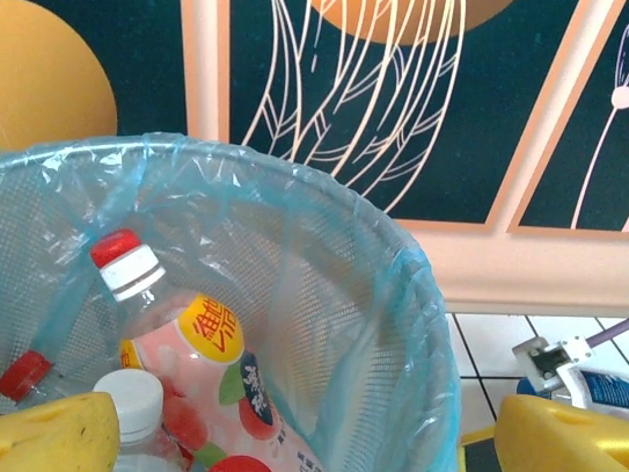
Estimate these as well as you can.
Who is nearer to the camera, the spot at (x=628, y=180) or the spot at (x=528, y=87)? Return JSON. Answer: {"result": "spot at (x=528, y=87)"}
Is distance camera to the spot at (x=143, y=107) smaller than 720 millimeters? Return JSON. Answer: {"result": true}
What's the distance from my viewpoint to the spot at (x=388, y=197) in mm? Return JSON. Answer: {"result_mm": 531}
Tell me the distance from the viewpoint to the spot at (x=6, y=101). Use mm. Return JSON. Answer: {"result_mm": 431}
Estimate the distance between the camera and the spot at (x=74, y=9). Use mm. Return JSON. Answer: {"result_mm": 390}
